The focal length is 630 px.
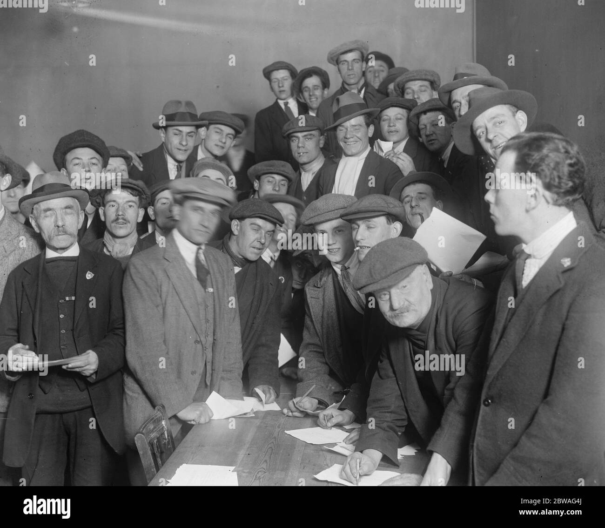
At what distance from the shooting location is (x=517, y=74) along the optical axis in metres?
5.18

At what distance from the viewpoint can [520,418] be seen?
2.27 meters

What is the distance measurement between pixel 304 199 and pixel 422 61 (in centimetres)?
296

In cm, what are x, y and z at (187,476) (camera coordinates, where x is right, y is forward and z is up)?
(-46, 250, -84)

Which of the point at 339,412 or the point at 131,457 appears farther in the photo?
the point at 131,457

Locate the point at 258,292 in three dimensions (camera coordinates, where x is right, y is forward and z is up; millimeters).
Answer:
(-308, 4367, -195)

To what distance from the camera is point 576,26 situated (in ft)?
12.4

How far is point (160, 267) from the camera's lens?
3.82 meters

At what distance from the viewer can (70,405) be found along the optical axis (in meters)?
3.67

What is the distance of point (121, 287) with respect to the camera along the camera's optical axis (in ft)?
12.6

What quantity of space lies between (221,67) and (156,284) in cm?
442

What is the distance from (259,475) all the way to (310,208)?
1.96m

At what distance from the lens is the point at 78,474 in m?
3.67

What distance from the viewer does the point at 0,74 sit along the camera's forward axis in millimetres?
7371

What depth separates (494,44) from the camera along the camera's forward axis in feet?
20.0

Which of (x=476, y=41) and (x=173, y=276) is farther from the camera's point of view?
(x=476, y=41)

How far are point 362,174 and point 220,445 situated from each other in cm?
261

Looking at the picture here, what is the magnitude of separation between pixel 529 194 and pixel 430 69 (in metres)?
5.13

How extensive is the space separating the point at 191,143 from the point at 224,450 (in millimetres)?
3377

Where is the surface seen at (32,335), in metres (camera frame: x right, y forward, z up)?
(-1.58, 3.69, -0.42)
